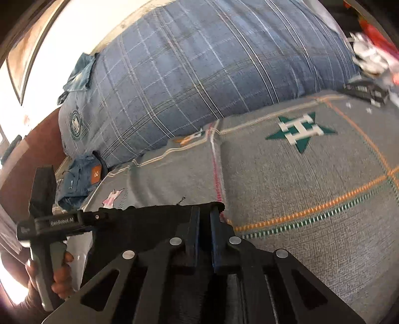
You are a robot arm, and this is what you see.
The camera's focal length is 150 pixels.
Find the depth of the blue plaid duvet at <212, 74>.
=> ~12.8 in.
Measure the straight-line distance from the spot at pixel <211, 52> to the blue plaid duvet at <212, 74>.
=> ~2.5 in.
Camera-to-spot at pixel <157, 143> range?
=> ~18.2 in.
What's the depth of the spot at pixel <159, 123> in this frame?
=> ~16.6 in.
Does the spot at pixel <279, 208> lie farther from the camera than the spot at pixel <211, 52>? Return a boolean.
=> False
Quick one: depth of the spot at pixel <244, 91>?
=> ~13.1 in.
How far is the spot at pixel <124, 133> from where the picture was taken?
=> ~17.9 in.
